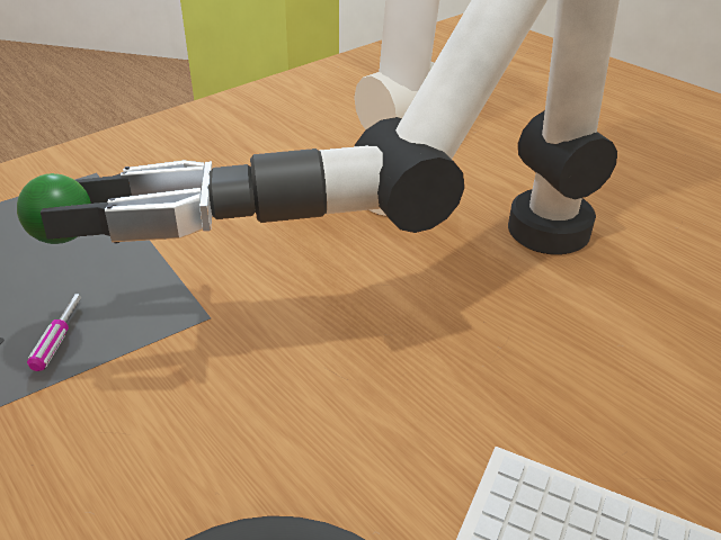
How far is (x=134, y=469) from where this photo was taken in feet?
1.812

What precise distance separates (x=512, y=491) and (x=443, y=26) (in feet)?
3.357

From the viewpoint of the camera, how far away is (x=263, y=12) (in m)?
1.712

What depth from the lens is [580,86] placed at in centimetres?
67.5

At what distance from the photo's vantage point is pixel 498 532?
0.501 m

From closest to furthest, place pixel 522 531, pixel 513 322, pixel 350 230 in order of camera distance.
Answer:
pixel 522 531 < pixel 513 322 < pixel 350 230

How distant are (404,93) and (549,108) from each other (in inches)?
5.79

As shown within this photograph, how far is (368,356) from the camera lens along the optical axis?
65.7 cm

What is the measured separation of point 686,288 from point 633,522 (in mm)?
315

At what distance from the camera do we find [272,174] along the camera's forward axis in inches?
21.69

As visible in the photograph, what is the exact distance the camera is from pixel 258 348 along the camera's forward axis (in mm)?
662

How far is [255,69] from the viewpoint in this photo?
184.5 centimetres

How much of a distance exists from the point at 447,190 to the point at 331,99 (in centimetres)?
56.5

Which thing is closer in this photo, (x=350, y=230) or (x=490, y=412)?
(x=490, y=412)

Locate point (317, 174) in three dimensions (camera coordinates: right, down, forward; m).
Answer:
(-0.034, -0.075, 0.555)

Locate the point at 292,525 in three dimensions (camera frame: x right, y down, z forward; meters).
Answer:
(-0.048, 0.182, 0.498)
